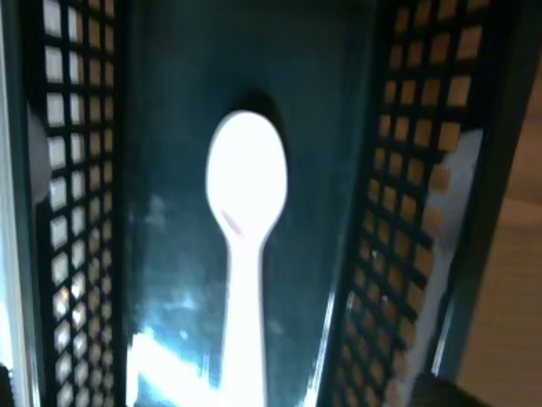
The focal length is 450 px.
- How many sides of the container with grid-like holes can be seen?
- Two sides
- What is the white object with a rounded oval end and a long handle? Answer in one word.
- Spoon
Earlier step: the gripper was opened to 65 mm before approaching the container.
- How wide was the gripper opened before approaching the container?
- 65 mm
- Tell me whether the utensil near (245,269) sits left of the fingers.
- No
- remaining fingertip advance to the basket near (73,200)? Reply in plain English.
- 65mm forward.
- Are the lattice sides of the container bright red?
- No, the lattice sides of the container are dark, close to black.
